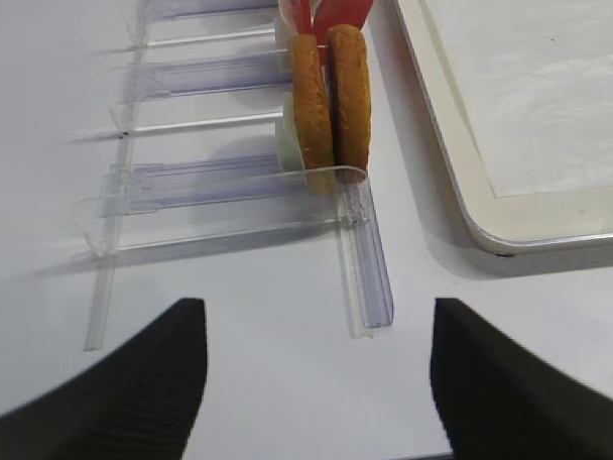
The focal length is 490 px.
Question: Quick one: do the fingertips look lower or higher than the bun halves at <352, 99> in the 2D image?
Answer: lower

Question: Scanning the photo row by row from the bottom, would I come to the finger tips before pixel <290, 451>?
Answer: no

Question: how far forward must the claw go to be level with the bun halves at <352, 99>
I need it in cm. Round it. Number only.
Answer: 17

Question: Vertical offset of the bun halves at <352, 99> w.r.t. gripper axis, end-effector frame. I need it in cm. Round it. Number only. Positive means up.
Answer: +3

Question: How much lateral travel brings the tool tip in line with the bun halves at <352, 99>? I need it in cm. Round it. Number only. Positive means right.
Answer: +2

